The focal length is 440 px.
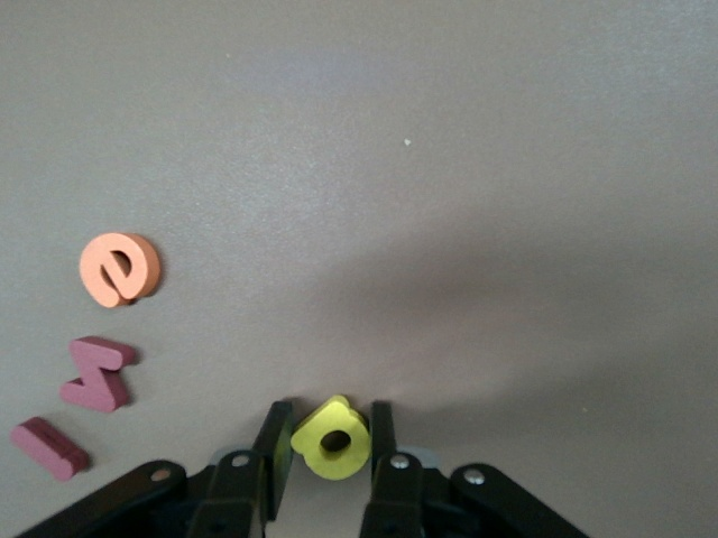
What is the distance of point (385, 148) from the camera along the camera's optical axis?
152mm

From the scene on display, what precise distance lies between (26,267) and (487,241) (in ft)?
0.570

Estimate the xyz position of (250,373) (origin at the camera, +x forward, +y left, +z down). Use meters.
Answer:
(0.161, 0.041, 0.038)

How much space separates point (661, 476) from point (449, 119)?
14.6cm

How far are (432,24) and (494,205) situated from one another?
6.6 centimetres

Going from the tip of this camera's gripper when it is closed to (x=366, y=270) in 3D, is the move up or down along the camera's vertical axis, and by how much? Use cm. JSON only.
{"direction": "up", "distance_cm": 6.0}

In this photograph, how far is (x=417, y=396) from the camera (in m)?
0.157

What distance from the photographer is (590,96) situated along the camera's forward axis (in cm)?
14.6

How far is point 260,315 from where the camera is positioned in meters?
0.159

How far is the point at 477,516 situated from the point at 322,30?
156 mm

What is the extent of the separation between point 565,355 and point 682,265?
0.050 metres

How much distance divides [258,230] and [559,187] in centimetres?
10.7

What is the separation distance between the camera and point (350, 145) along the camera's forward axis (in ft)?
0.503

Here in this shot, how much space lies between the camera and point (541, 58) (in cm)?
14.6

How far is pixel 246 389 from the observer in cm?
16.2

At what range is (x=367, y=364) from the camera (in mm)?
157

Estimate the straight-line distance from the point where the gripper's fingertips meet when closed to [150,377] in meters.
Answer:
0.072

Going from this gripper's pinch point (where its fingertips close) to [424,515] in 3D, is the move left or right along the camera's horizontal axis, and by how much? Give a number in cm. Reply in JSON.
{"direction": "right", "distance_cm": 2.6}

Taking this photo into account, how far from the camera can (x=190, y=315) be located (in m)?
0.161

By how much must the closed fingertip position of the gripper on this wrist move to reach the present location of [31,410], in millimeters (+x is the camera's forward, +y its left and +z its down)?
(5, 119, -5)

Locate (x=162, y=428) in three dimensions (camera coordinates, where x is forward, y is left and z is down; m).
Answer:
(0.165, 0.076, 0.061)

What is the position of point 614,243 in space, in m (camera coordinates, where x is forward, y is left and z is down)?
(0.148, -0.087, -0.009)
